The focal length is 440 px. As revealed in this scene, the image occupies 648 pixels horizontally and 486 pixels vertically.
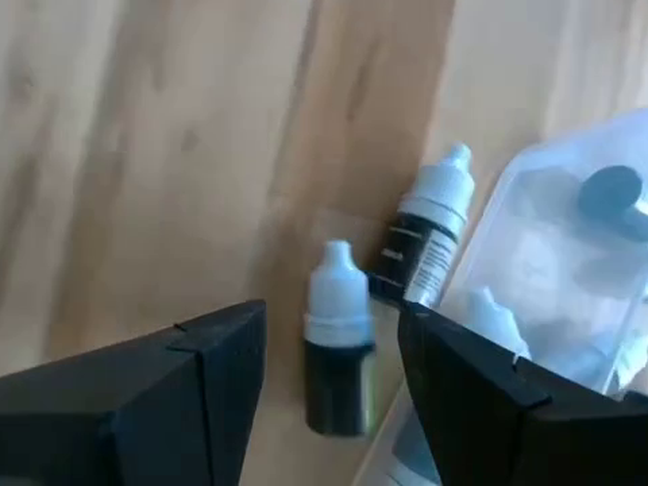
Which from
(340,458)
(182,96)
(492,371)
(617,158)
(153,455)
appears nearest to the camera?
(153,455)

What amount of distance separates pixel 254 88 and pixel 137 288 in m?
0.056

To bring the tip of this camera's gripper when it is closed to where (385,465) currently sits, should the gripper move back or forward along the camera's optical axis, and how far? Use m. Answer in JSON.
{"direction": "forward", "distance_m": 0.020}

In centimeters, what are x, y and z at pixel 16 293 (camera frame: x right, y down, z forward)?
(-6.6, 1.1, 8.9)

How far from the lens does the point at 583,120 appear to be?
0.510 ft

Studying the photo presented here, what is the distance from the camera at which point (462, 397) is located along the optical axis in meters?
0.076

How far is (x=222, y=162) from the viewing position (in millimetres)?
106

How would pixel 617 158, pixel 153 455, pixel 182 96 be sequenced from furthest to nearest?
pixel 617 158, pixel 182 96, pixel 153 455

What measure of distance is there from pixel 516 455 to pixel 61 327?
9.1cm

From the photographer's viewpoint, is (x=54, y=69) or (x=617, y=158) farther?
(x=617, y=158)

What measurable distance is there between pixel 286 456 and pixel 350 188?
0.074 meters

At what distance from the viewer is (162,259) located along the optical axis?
0.101m

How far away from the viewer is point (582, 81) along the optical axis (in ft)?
0.507

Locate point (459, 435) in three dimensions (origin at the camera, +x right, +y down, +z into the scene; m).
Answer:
(0.024, 0.034, 0.078)

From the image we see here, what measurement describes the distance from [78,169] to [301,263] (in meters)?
0.057

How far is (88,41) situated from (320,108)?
56 mm

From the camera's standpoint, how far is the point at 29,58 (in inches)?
3.47

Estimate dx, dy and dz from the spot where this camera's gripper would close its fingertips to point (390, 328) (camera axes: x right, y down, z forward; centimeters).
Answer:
(1.5, 0.5, 1.8)

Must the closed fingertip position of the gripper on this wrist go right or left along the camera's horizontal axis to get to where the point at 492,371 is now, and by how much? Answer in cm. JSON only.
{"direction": "right", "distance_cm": 2.2}

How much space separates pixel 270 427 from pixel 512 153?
11.1cm

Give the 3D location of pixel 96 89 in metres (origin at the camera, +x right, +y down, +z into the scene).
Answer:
(-0.050, -0.034, 0.094)

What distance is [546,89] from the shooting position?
0.485 feet

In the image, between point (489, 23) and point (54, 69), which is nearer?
point (54, 69)

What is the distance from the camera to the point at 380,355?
0.415ft

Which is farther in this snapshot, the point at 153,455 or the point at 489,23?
the point at 489,23

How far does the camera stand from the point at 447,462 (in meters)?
0.083

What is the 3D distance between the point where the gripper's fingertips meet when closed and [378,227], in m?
0.030
